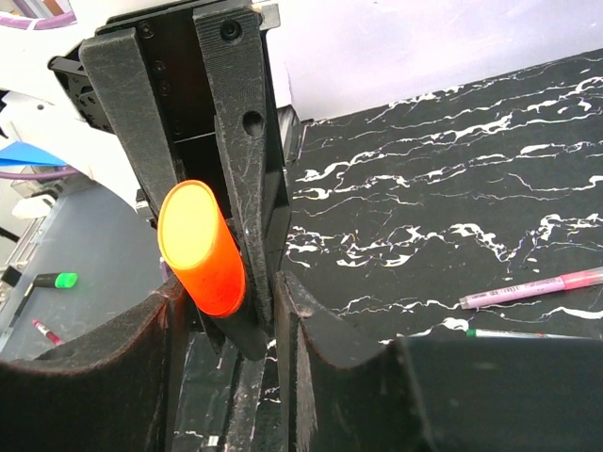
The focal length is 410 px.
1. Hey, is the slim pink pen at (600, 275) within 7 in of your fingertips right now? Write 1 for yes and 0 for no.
0
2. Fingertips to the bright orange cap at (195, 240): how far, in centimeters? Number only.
5.2
